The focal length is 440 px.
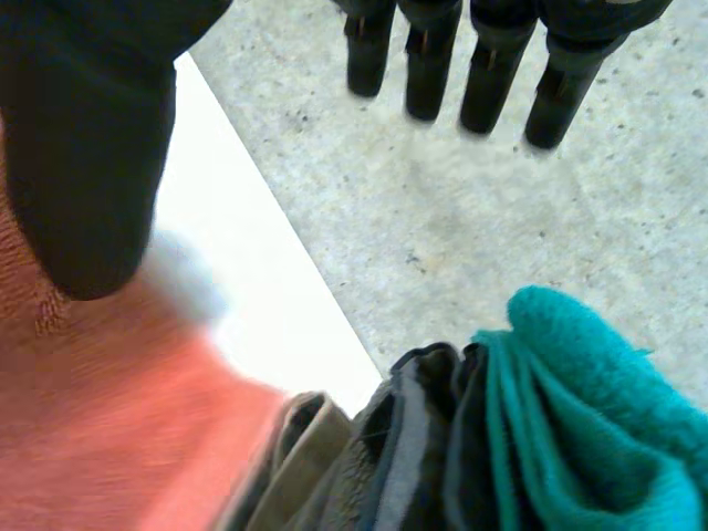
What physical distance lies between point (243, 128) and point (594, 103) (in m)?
0.383

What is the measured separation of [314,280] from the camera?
49.7 centimetres

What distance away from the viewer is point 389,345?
53.8cm

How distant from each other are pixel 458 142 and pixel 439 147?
0.021 metres

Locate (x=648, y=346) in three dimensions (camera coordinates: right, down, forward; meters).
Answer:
(0.348, 0.099, 0.503)

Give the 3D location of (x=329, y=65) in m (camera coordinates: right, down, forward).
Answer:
(-0.023, -0.216, 0.478)

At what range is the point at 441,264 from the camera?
51.0 centimetres

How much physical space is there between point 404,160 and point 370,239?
98mm

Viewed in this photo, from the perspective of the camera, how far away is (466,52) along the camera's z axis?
0.459 metres

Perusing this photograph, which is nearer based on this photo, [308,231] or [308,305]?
[308,305]

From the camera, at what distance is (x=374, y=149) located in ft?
1.612

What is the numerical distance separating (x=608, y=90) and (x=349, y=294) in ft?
1.177

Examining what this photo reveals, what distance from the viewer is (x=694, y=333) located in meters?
0.494

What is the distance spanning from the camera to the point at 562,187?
1.566 feet

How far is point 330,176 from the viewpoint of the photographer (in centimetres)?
50.3

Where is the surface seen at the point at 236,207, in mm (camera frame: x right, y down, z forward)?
(-101, -48, 387)

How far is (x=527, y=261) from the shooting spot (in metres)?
0.498

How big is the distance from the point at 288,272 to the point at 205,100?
0.681 feet

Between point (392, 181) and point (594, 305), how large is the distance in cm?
27.4
